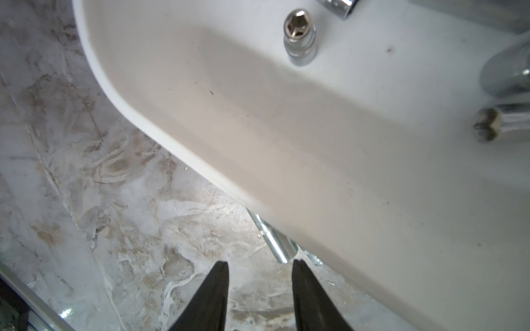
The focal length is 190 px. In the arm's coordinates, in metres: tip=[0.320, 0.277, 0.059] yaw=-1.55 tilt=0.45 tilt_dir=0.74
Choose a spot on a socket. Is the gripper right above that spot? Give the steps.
Socket: pixel (272, 239)
Going straight down, the gripper lands at: (275, 242)
Error right in the picture ~ -0.001 m
Error up in the picture ~ 0.001 m
Picture right, in the arm's axes = (cos(yaw), sin(yaw)) = (cos(-1.55), sin(-1.55)) = (0.021, -1.000)
Picture up, in the arm's axes = (-sin(yaw), cos(yaw)) = (1.000, 0.021)
Move = error right * picture right + error up * picture up = -0.001 * (0.021, -1.000) + 0.001 * (1.000, 0.021) = (0.001, 0.001) m
Goal = tip + move = (0.320, 0.277) + (0.001, 0.001) = (0.321, 0.278) m
Distance to move = sqrt(0.001**2 + 0.001**2) = 0.001 m
Lined up (within 0.02 m)? 0.001 < 0.02, so yes
